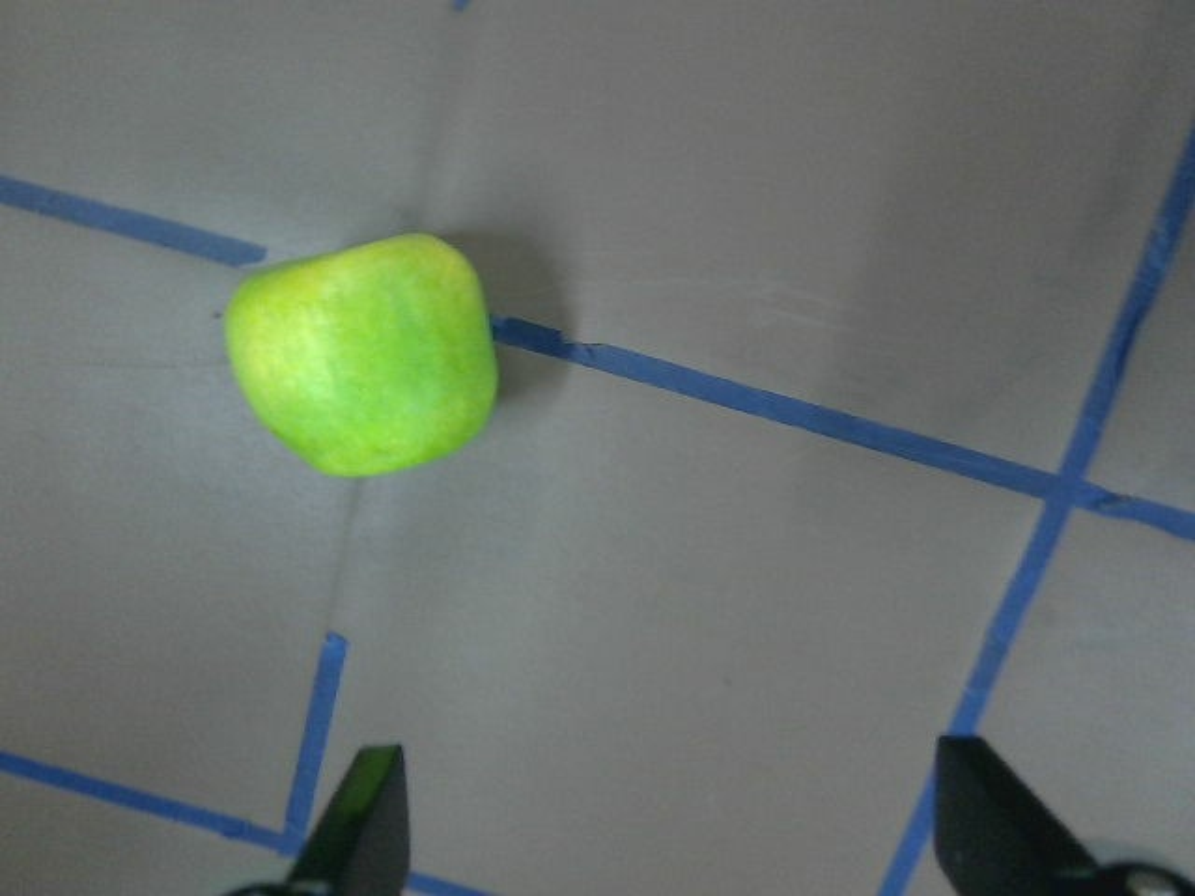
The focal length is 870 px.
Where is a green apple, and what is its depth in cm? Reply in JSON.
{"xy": [359, 346], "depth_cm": 25.9}
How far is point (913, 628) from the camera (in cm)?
33.3
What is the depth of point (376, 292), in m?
0.26
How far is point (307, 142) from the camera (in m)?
0.30
